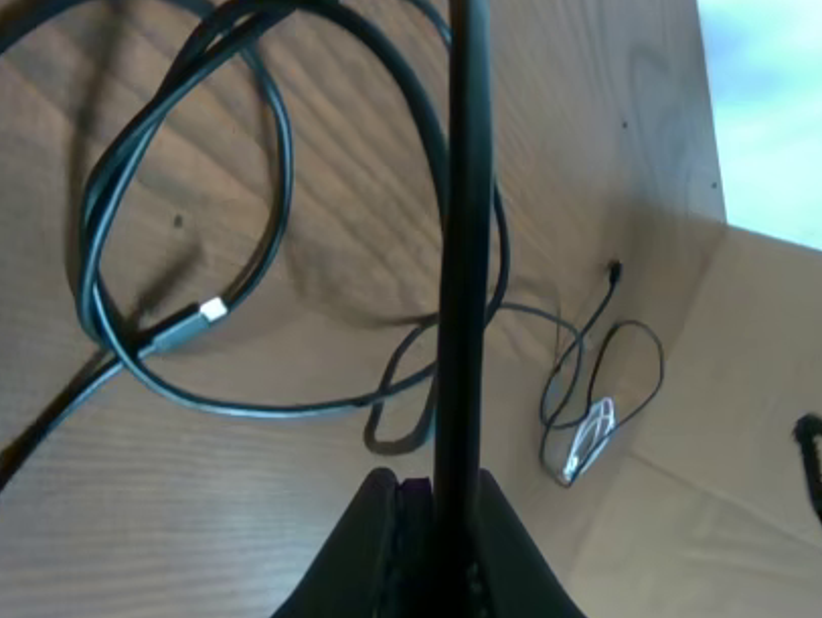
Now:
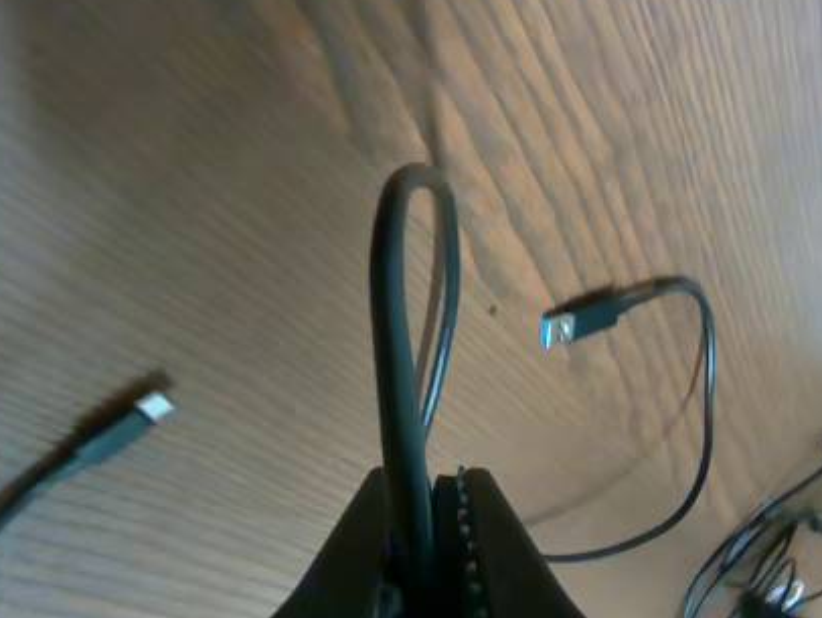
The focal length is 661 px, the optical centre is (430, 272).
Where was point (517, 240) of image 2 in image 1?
[173, 136]
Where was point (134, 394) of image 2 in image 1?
out of view
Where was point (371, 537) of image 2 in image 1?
on the gripper
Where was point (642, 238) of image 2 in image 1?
[341, 105]
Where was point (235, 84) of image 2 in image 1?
out of view
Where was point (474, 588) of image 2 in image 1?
on the gripper
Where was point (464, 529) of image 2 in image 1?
on the gripper
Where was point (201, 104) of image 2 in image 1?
out of view
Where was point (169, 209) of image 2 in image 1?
out of view
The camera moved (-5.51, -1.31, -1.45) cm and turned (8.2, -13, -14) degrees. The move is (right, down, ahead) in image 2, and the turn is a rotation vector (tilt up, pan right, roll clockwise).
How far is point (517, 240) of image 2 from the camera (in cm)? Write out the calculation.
In image 1: (173, 136)
Lens distortion: small
Corrected for the turn = (173, 136) rotated by (-8.2, 13, 14) degrees = (363, 201)
Disparity in x = 363 − 517 = -154 px
Pixels from centre = 363 − 430 = -67 px
Depth = (focal length × move right − pixels from centre × move ahead) / disparity = (661 × (-5.51) − (-67) × (-1.45)) / (-154) = (-3642.11 − 97.15) / (-154) = -3739.26 / (-154) = 24.3 cm
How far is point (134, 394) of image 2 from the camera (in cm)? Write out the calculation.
In image 1: out of view, so can't triangulate
Depth ≈ 18.0 cm
